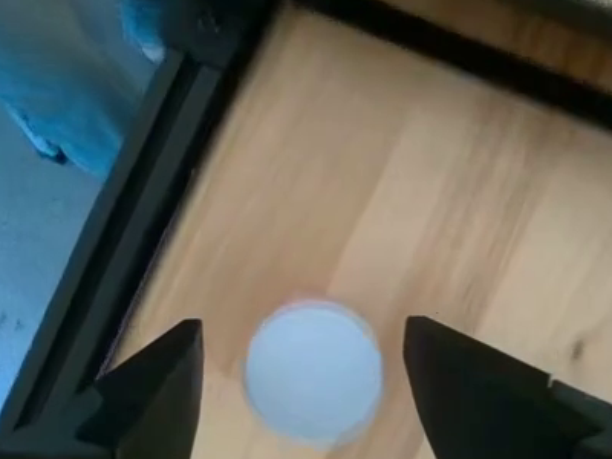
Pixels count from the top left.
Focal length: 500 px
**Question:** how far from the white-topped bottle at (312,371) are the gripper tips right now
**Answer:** 0.7 in

